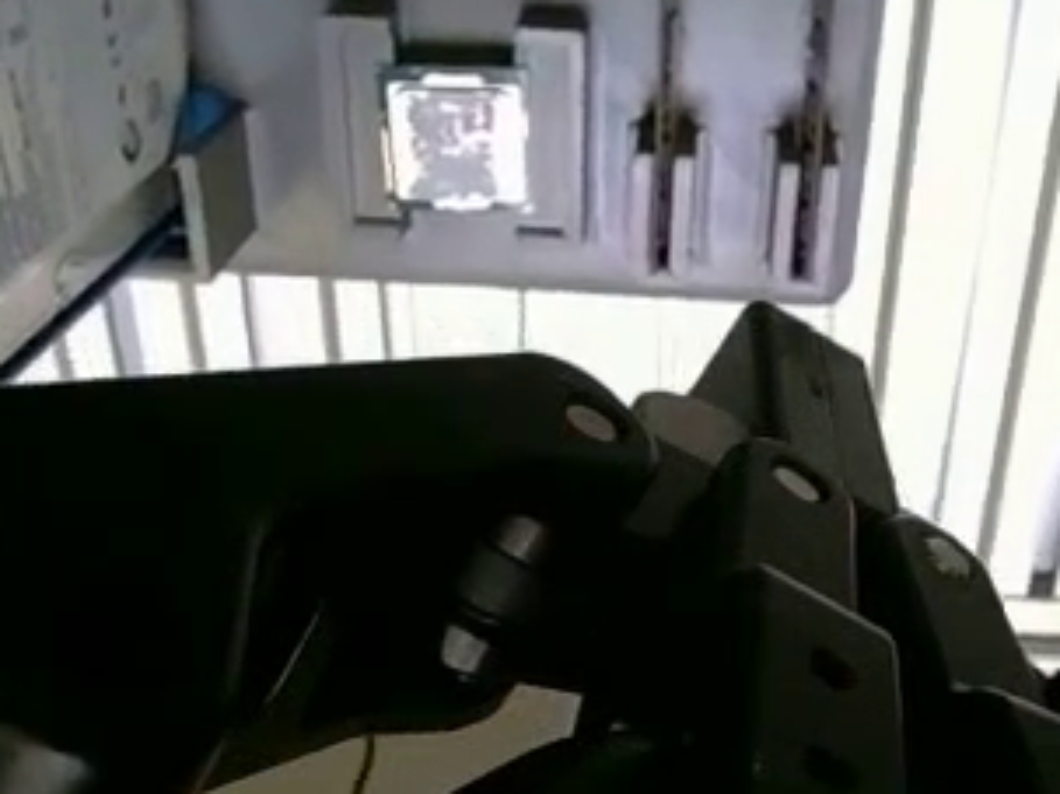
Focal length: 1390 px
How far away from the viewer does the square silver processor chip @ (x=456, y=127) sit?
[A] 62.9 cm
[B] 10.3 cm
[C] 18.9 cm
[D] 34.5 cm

D

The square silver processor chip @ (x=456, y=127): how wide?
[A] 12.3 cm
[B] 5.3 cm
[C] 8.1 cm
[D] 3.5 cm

D

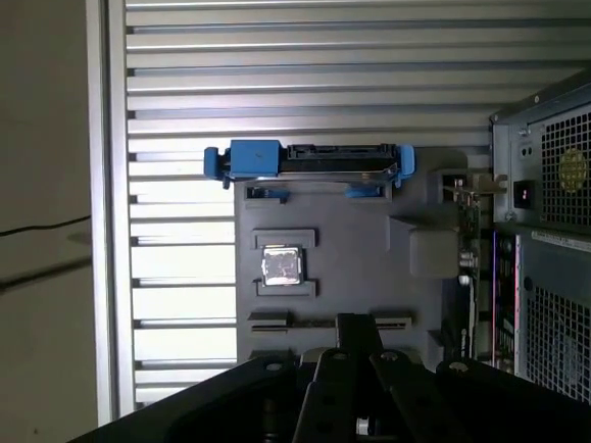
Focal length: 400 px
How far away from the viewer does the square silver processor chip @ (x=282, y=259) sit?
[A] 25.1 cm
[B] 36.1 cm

B

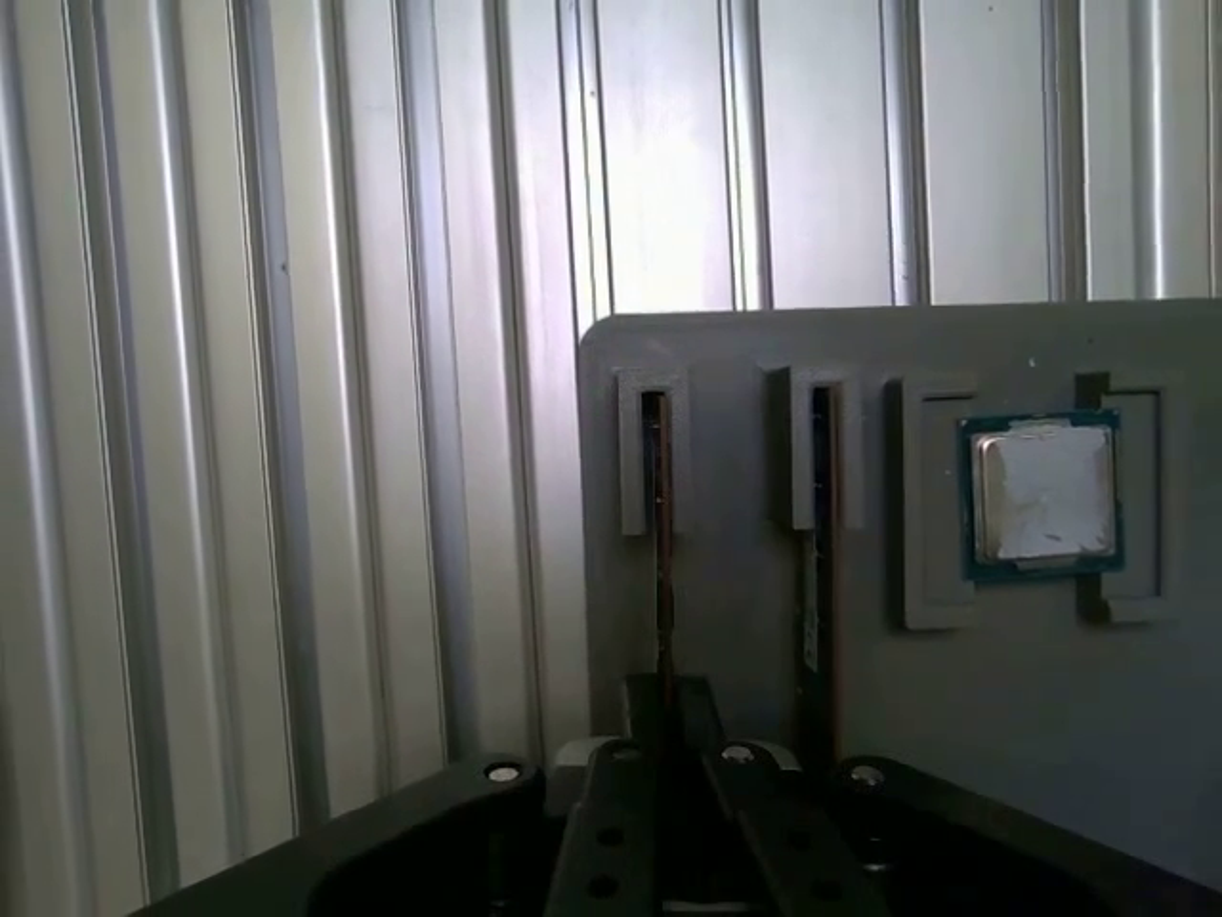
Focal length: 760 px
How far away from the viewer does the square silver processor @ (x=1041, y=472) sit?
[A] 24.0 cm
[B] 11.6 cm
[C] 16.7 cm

C

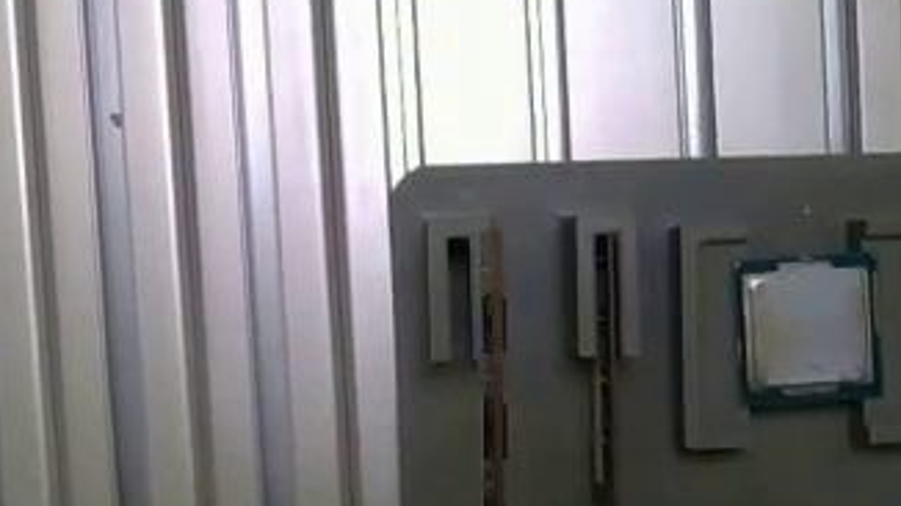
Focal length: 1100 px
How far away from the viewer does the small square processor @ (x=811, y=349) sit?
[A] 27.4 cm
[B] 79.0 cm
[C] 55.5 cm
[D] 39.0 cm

A

